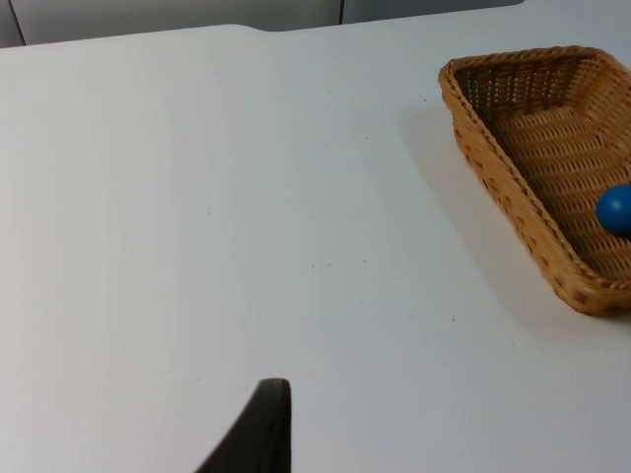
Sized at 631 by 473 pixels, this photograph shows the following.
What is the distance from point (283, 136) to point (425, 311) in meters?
0.248

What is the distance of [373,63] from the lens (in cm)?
71.8

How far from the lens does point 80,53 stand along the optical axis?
705 mm

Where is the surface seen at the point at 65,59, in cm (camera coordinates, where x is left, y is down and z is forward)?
(28.9, -21.4, 69.6)

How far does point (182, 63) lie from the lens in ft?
2.301

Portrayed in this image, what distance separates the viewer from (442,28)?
2.553ft

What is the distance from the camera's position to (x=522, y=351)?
0.465 metres

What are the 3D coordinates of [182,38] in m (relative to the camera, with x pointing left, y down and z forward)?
(0.164, -0.252, 0.735)

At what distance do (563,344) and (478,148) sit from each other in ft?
0.619

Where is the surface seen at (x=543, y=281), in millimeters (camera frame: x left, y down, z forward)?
(-188, 28, 509)

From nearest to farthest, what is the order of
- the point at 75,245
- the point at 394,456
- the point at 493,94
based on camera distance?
the point at 394,456 → the point at 75,245 → the point at 493,94

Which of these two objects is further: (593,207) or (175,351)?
(593,207)

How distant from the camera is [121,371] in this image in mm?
438

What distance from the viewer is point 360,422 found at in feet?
1.381

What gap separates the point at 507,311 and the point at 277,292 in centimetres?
18.6

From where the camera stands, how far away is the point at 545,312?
489mm

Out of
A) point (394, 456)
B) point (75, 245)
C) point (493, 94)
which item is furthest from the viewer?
point (493, 94)

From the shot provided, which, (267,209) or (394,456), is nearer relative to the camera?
(394,456)

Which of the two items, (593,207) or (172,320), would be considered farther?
(593,207)

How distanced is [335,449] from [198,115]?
0.385 meters

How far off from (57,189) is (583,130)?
524mm

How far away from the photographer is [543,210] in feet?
1.575

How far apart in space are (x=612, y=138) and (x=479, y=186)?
0.510 feet
